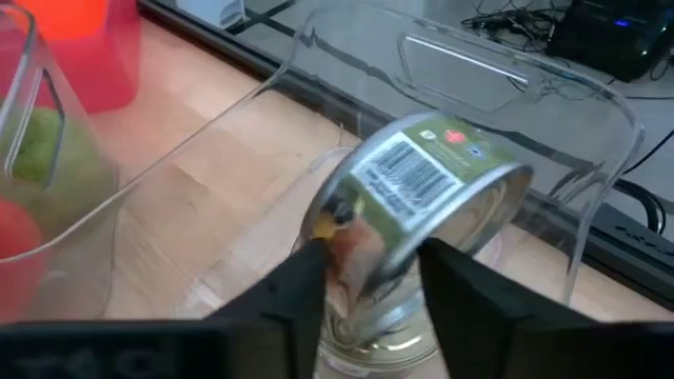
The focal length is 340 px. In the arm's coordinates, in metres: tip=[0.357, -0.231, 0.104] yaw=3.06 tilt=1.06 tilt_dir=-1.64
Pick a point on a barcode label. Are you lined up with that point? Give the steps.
Barcode label: pixel (421, 195)
Where the gripper would land if lowered straight down: (371, 248)
Offset right in the image ≈ 0.012 m
Offset up in the image ≈ 0.003 m
Image right, in the arm's axes = (cos(yaw), sin(yaw)) = (cos(3.06), sin(3.06)) = (-0.997, 0.082)
Image up, in the arm's axes = (-sin(yaw), cos(yaw)) = (-0.082, -0.997)
Move = offset right × image right + offset up × image up = 0.012 × (-0.997, 0.082) + 0.003 × (-0.082, -0.997) = (-0.012, -0.002) m
Target = tip + move = (0.357, -0.231) + (-0.012, -0.002) = (0.345, -0.233) m
Distance to move = √((-0.012)² + (-0.002)²) = 0.012 m
Lined up (within 0.02 m)? 0.012 < 0.02, so yes
